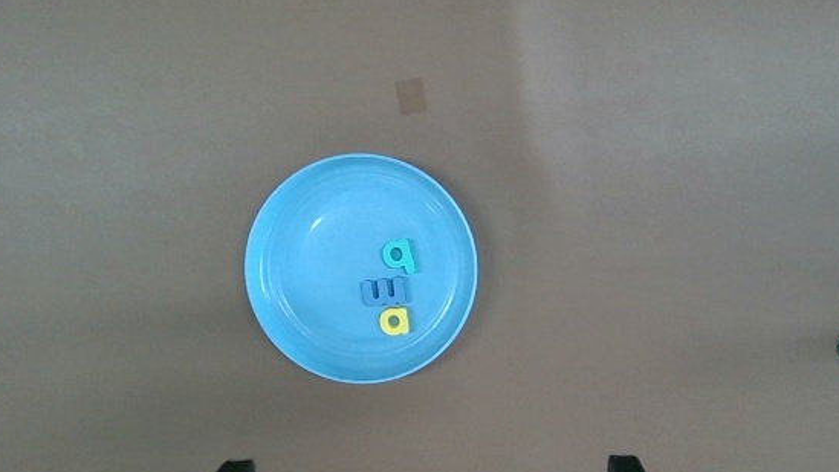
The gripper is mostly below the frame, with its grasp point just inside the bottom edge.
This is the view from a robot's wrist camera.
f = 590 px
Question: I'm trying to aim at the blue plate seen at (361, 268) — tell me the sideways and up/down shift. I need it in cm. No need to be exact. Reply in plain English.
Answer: Just 9 cm left and 1 cm up.

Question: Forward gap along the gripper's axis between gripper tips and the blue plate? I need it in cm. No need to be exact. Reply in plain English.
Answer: About 36 cm along the axis.

